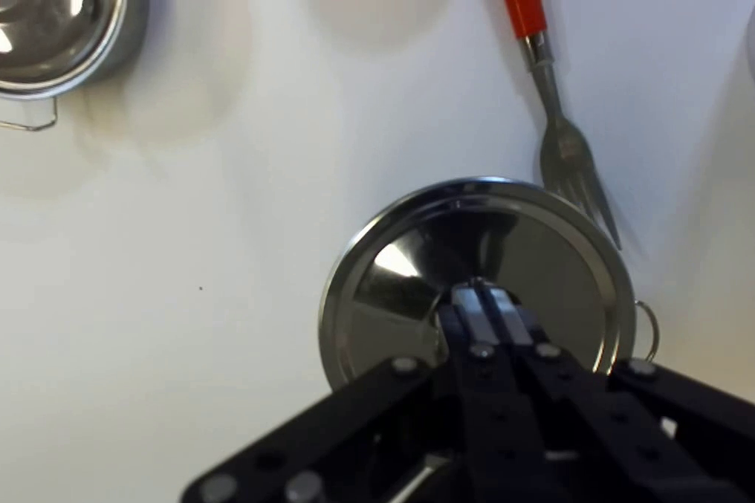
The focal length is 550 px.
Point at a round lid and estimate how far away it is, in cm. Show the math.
Pixel: (489, 229)
Endpoints: (326, 288), (625, 269)
Apparent size = √((625 − 326)² + (288 − 269)²) = 300 px
True size ≈ 9.4 cm
Depth = focal length × true size / apparent size = 550 × 9.4 / 300 = 17.2 cm
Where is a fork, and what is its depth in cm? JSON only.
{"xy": [568, 172], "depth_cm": 25.5}
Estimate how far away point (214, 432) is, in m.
0.31
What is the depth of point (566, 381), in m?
0.12
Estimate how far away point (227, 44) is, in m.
0.25
